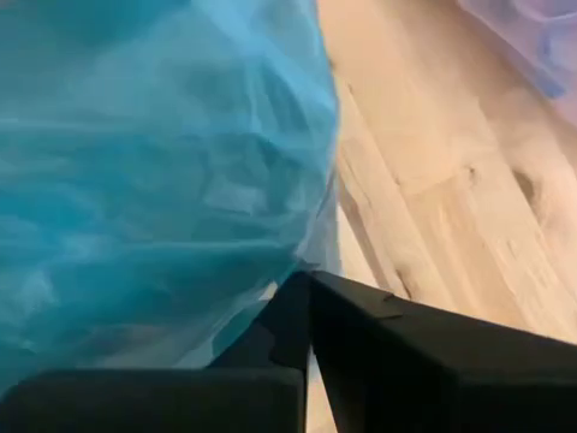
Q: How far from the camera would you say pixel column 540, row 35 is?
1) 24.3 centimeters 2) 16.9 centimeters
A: 1)
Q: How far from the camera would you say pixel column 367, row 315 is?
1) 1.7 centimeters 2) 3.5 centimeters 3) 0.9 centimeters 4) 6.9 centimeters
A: 4)
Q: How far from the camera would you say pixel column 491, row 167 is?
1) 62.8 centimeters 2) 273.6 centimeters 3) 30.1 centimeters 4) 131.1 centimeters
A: 3)
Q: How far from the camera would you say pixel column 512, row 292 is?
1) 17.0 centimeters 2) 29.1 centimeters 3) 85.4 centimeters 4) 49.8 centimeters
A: 2)
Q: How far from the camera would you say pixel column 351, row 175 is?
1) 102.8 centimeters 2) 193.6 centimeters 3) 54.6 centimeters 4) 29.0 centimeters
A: 4)
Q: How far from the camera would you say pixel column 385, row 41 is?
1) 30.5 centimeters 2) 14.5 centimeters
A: 1)
